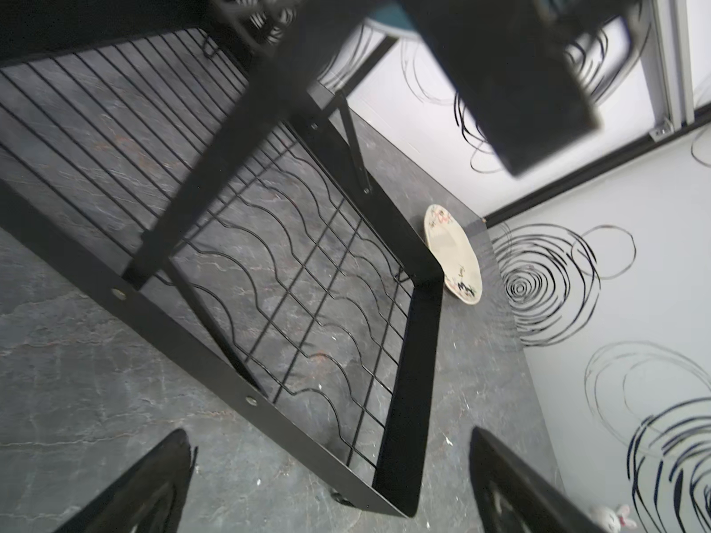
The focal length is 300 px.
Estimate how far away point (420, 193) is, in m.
0.632
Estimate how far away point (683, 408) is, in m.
0.552
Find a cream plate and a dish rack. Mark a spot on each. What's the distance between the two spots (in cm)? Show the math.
Cream plate: pixel (446, 236), depth: about 61.9 cm
Dish rack: pixel (241, 243), depth: about 29.0 cm
Offset across the image: about 32.7 cm
Depth offset = 61.9 - 29.0 = 32.9 cm
Straight-line distance = sqrt(offset across the image^2 + depth offset^2) = sqrt(32.7^2 + 32.9^2) = 46.4 cm
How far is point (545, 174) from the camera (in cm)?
77.7
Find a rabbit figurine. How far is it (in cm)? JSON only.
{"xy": [606, 516], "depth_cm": 49.2}
